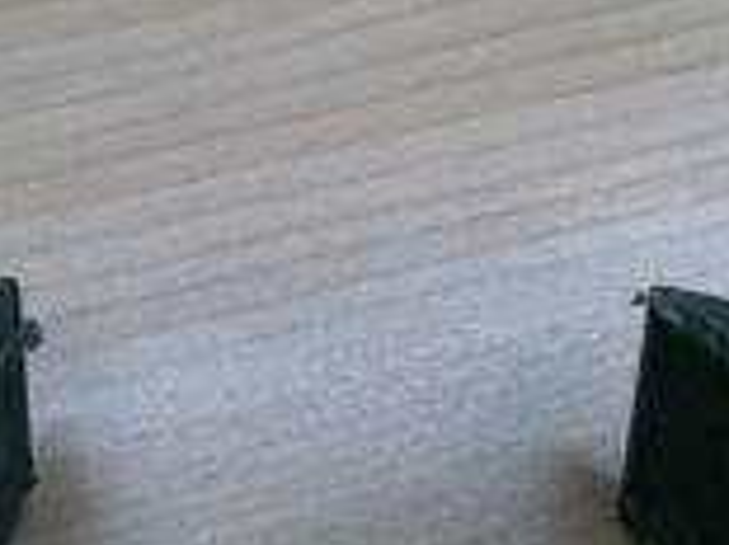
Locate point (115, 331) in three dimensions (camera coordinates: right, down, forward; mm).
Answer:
(-28, 7, 113)

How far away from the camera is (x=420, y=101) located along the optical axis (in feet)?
0.444

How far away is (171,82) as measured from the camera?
0.435 feet

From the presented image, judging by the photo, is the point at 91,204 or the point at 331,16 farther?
the point at 331,16

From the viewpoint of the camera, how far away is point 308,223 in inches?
4.86

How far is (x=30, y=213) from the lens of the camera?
0.119 metres

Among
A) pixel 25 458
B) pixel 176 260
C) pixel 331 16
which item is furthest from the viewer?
pixel 331 16

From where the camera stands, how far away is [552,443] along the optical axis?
112mm

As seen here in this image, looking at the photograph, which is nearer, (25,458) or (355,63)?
(25,458)

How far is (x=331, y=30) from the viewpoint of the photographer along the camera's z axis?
14.0 centimetres

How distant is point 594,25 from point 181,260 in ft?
0.223

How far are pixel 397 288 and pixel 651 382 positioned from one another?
36 mm

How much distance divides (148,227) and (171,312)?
0.040ft

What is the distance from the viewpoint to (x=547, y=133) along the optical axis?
13.5 cm

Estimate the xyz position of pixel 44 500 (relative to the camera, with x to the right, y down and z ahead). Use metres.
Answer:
(-0.033, 0.024, 0.102)

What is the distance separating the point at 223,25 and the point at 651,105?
0.189ft

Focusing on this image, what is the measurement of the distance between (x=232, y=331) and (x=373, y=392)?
0.056 ft

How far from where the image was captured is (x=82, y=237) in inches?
4.66

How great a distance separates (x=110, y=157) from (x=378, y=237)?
0.114ft

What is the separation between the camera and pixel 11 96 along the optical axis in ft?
0.421

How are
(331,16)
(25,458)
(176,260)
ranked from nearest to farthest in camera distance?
(25,458) < (176,260) < (331,16)

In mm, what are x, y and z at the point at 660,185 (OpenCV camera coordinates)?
(36, -11, 133)

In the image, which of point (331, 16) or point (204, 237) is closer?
point (204, 237)
